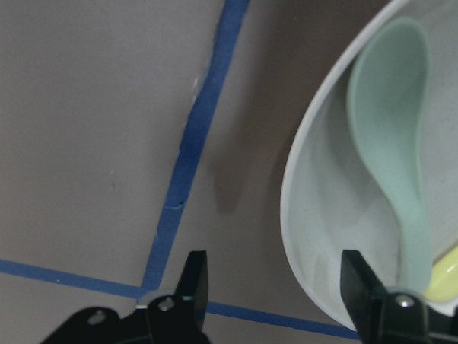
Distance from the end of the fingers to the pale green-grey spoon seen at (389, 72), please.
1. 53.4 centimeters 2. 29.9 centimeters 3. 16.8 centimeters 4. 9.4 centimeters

4

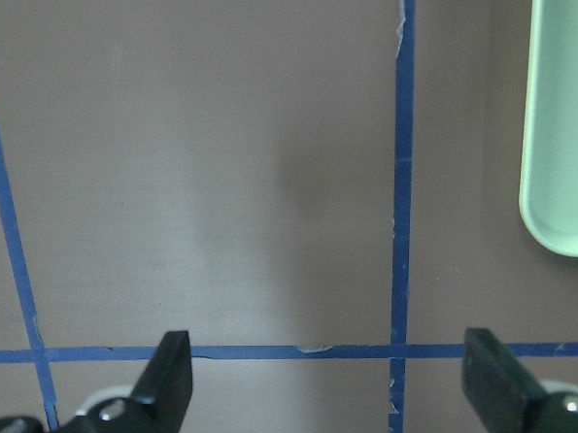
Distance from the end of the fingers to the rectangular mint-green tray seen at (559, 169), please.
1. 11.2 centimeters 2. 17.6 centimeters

2

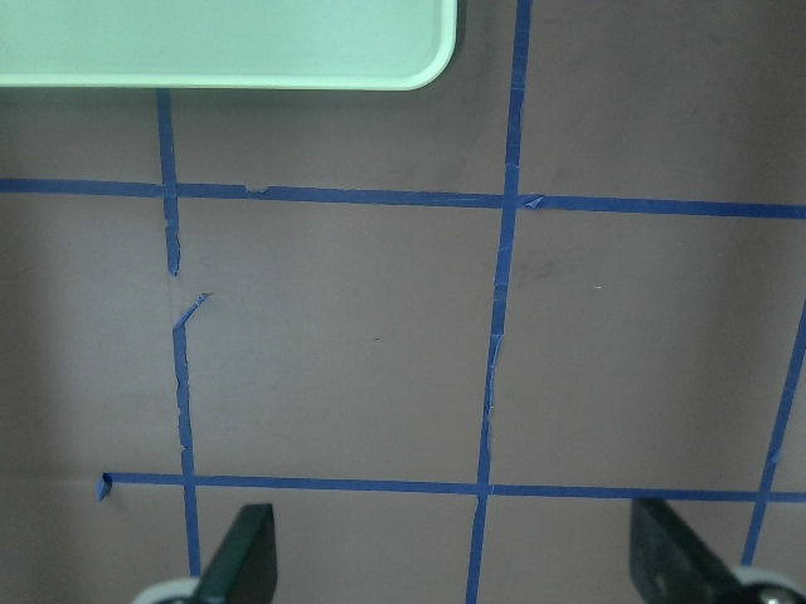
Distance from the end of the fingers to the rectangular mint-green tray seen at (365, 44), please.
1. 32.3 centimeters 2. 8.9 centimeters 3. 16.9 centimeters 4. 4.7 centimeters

1

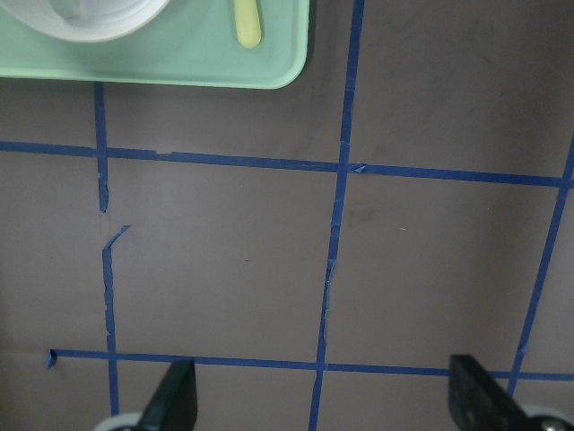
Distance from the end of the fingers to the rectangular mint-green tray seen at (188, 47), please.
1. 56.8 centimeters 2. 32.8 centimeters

2

